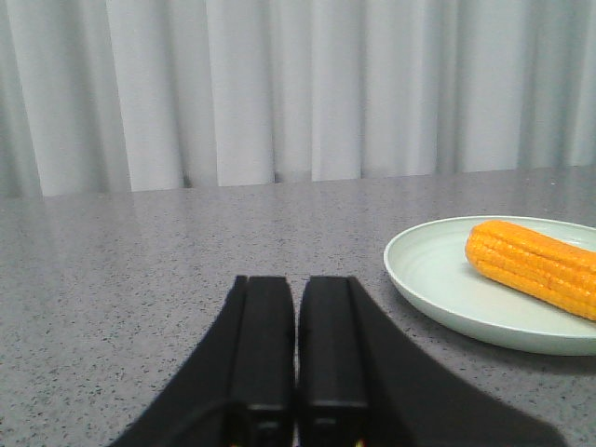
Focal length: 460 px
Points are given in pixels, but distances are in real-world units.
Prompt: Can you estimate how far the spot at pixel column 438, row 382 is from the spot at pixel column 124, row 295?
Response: 13.8 in

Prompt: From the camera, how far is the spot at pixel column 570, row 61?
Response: 25.6 in

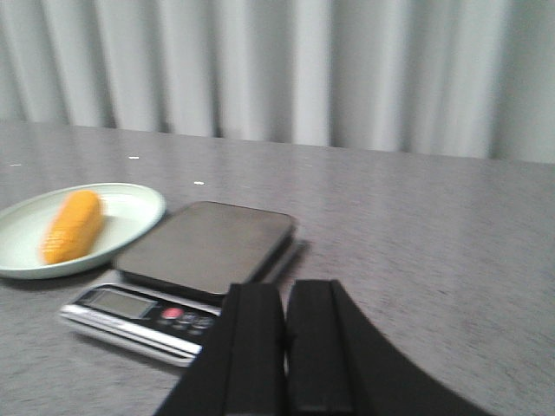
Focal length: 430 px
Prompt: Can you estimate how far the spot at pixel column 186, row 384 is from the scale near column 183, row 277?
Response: 12.2 in

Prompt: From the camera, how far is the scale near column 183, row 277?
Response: 14.6 in

